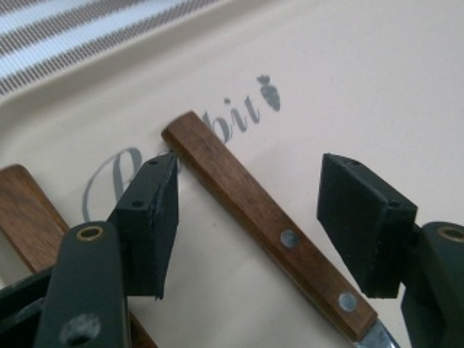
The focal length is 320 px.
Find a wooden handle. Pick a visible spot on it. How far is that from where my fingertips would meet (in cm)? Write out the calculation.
Where the fingertips would meet: pixel (245, 179), depth ≈ 11.2 cm
Wooden handle: pixel (251, 208), depth ≈ 11.3 cm
Ahead = object depth − fingertip depth = 11.3 − 11.2 = 0.1 cm
Right of the fingertips ≈ 0.2 cm
Down from the fingertips ≈ 1.0 cm
Straight-line distance = √(ahead² + right² + down²) = √(0.1² + 0.2² + 1.0²) = 1.0 cm
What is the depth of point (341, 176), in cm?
8.5
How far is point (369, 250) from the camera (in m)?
0.07
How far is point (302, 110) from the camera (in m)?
0.15
